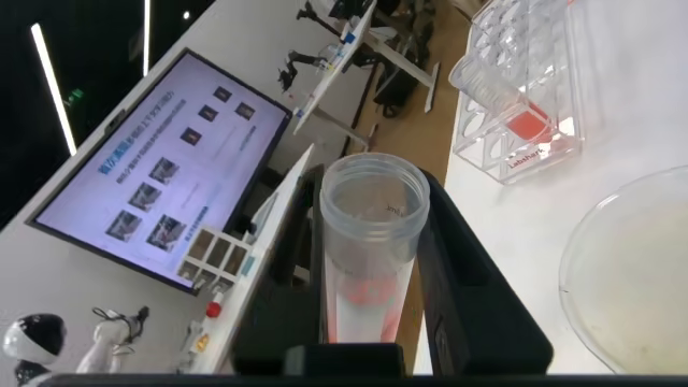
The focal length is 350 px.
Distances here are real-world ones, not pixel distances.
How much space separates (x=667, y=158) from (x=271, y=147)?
3.13m

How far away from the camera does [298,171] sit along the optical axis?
1.74 meters

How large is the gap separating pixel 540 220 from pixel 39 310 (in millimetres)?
3047

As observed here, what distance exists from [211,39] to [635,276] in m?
4.19

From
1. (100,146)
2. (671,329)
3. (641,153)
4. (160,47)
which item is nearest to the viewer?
(671,329)

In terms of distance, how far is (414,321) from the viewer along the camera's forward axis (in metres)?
1.53

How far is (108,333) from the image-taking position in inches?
45.68

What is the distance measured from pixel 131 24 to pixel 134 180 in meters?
3.17

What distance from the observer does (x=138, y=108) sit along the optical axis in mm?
2813

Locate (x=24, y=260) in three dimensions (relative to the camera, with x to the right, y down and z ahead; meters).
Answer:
(-2.152, 0.467, 2.354)

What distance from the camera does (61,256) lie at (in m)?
2.44

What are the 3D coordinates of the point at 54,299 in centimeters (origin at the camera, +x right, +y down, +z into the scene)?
(-194.2, 73.0, 234.9)

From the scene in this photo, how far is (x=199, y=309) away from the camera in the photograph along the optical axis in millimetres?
2756

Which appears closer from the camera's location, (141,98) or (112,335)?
(112,335)

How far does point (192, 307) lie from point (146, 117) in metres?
1.58

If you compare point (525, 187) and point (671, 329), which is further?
point (525, 187)

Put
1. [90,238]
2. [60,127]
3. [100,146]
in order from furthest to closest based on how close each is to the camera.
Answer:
[60,127] > [100,146] > [90,238]

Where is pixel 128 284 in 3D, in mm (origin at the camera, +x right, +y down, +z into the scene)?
(-1563, 684, 2566)

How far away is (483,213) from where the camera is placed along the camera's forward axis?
0.37m

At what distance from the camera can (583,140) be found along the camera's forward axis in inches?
11.88

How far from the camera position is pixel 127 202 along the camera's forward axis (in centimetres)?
250.5

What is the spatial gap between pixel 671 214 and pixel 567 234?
0.220 feet

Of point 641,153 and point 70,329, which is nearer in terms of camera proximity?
point 641,153
